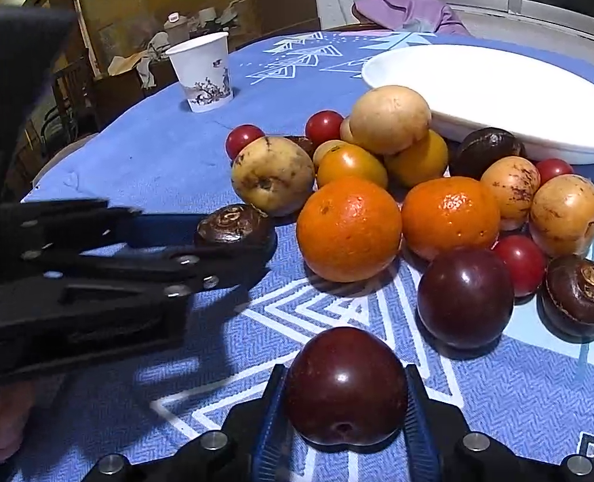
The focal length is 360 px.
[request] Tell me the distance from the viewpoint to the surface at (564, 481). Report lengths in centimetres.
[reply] Depth: 4.7 centimetres.
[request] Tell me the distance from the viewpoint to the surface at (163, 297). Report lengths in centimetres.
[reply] Depth: 10.0 centimetres.
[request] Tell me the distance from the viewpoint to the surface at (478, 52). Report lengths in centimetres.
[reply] Depth: 33.4 centimetres.
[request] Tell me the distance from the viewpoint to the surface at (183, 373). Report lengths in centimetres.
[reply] Depth: 14.3 centimetres.
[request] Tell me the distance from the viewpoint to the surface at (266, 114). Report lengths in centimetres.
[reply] Depth: 33.6 centimetres.
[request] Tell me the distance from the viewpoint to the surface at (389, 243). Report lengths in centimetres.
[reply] Depth: 14.2 centimetres.
